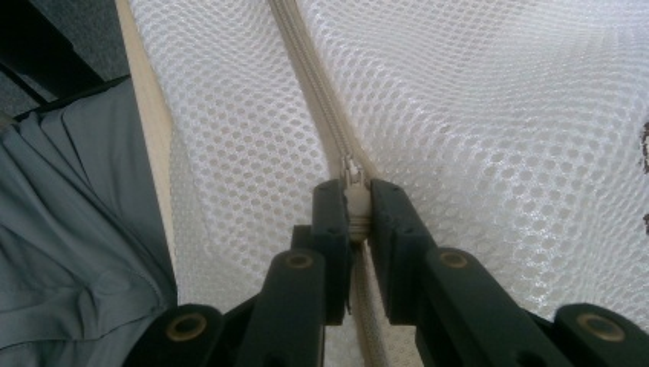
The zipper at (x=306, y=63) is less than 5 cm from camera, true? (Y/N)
N.
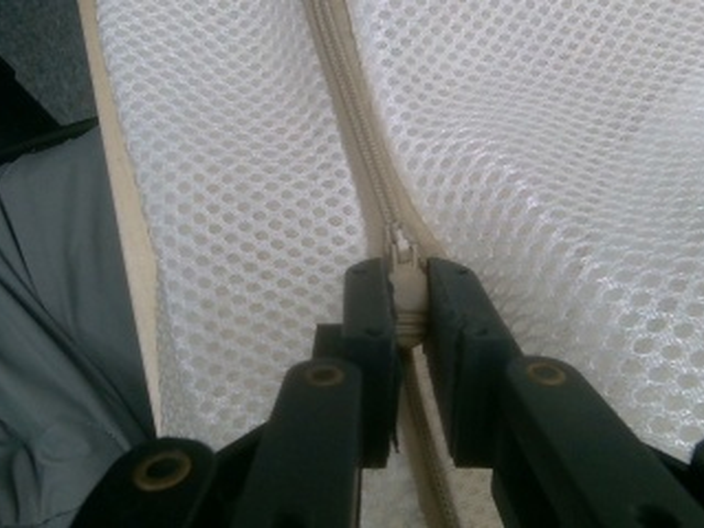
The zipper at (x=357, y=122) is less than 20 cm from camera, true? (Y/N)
Y.
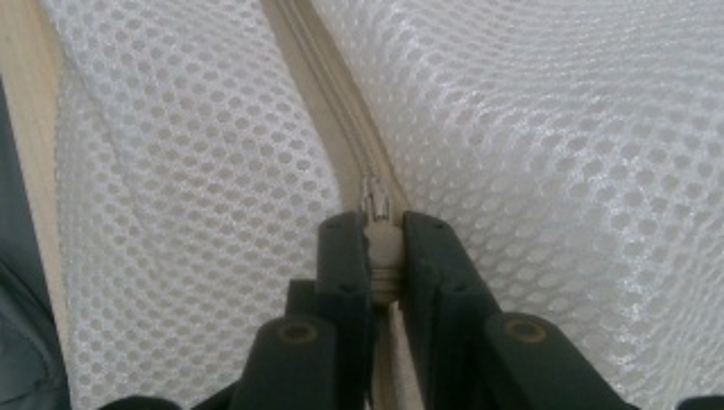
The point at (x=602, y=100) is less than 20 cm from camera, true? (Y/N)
Y.
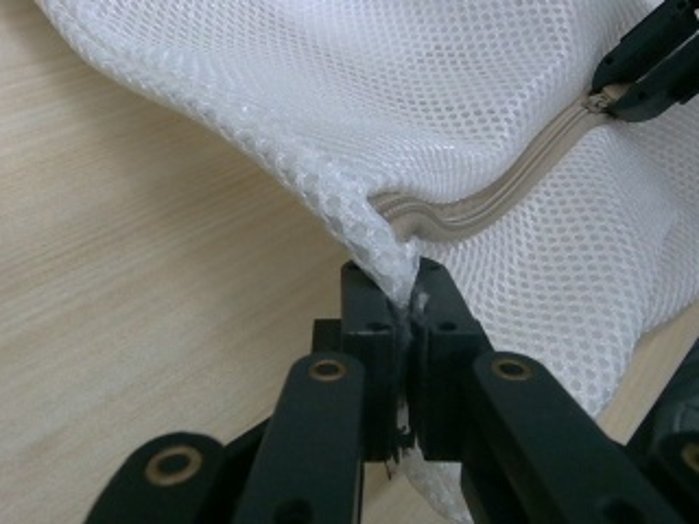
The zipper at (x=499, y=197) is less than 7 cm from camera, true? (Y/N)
N.
